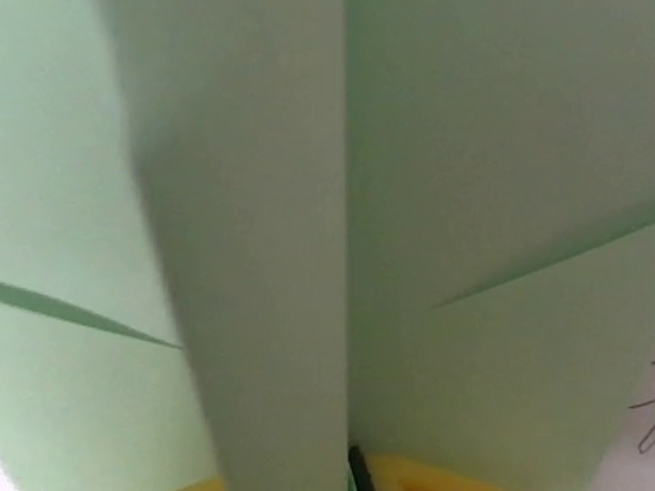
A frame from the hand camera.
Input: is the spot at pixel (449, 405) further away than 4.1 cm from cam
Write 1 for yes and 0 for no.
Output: 1
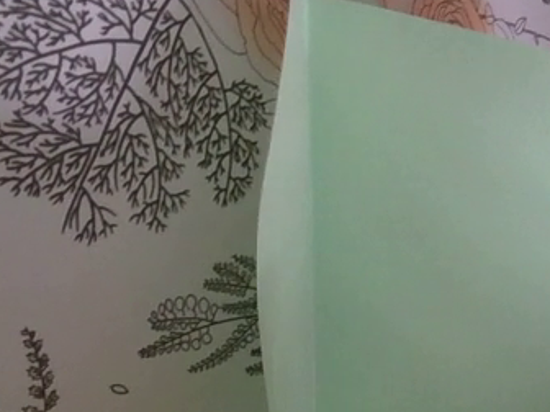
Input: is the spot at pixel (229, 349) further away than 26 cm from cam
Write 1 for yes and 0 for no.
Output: 0
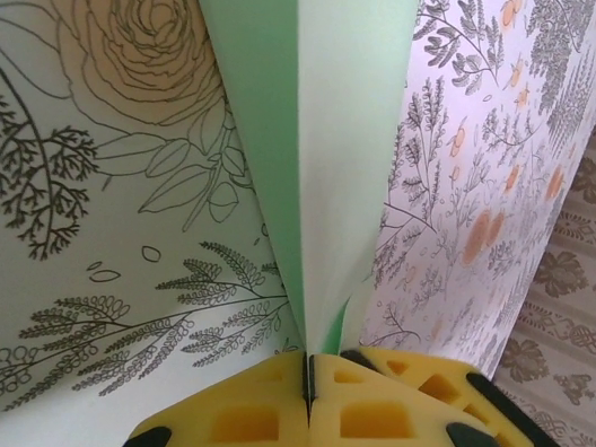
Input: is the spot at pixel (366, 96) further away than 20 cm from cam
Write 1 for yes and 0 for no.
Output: 0
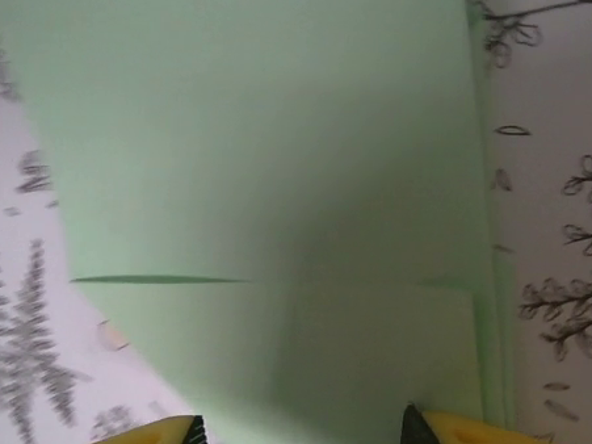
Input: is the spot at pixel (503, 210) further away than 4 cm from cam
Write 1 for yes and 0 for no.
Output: 1
